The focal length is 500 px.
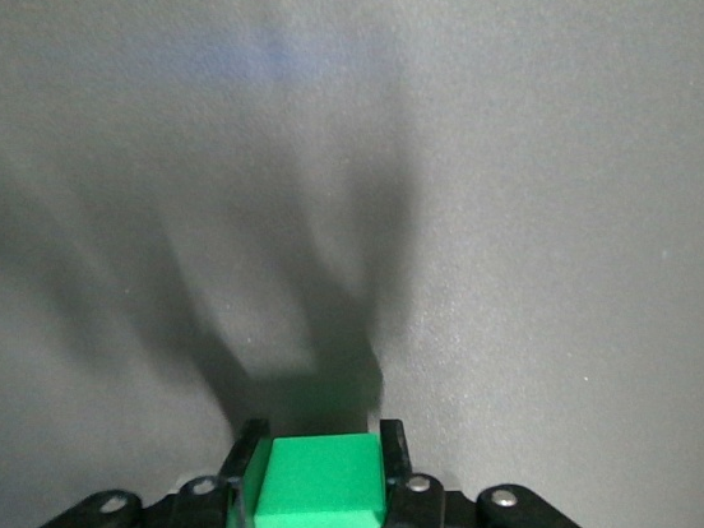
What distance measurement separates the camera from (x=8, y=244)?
0.139 meters

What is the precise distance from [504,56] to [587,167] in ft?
0.132

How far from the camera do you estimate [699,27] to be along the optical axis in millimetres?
132

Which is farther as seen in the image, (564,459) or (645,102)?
(564,459)

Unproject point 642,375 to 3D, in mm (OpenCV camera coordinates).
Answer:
(101, 39, 169)

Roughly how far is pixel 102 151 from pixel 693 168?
16.7 centimetres

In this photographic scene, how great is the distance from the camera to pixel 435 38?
0.129 metres

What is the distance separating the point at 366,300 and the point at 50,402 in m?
0.107

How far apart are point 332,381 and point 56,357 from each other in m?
0.086

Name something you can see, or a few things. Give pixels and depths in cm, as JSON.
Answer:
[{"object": "green cube", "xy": [316, 501], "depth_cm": 12.3}]

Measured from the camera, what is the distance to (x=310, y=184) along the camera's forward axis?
0.457 feet

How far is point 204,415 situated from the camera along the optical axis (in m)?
0.163

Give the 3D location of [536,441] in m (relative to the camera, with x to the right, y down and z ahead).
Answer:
(0.067, 0.065, 0.176)

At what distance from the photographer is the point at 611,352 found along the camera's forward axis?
0.165 metres

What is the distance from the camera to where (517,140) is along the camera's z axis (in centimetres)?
13.9

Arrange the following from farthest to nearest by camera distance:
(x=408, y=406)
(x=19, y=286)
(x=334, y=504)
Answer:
1. (x=408, y=406)
2. (x=19, y=286)
3. (x=334, y=504)

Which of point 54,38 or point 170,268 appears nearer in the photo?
point 54,38

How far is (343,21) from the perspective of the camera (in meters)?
0.126
